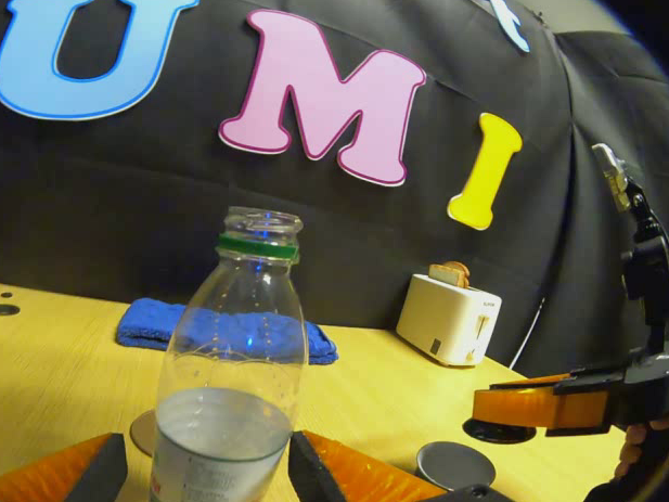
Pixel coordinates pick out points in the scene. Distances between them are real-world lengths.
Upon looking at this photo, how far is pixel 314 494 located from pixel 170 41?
61.6 cm

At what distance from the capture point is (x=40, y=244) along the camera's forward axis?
410mm

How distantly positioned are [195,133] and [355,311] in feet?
1.629

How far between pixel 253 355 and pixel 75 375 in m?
0.317

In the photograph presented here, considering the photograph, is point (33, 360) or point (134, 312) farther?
point (134, 312)

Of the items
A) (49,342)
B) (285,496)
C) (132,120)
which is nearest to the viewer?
(285,496)

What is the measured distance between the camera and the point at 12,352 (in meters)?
0.253

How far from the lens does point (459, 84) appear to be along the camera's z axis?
66.6cm

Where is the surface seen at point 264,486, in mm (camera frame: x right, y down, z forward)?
(-22, 122, 124)

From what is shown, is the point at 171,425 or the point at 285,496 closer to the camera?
the point at 171,425

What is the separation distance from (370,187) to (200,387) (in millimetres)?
576

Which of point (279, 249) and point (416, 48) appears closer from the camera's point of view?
point (279, 249)

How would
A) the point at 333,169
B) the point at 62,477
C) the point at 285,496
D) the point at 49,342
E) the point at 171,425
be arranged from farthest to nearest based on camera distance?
the point at 333,169 → the point at 49,342 → the point at 285,496 → the point at 171,425 → the point at 62,477

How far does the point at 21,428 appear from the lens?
16.2cm

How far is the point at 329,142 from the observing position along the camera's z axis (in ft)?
1.879

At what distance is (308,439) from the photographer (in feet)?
0.446

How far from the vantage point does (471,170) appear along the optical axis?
2.405 feet

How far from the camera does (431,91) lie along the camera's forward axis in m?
0.639

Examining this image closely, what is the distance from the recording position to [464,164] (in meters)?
0.720

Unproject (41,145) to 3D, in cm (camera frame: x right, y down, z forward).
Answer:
(-41.7, -20.1, 36.3)

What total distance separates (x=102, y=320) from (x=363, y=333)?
0.513 meters

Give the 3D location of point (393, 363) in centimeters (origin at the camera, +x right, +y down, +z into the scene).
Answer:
(11.5, 21.9, 58.7)

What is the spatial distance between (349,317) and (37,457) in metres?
0.630
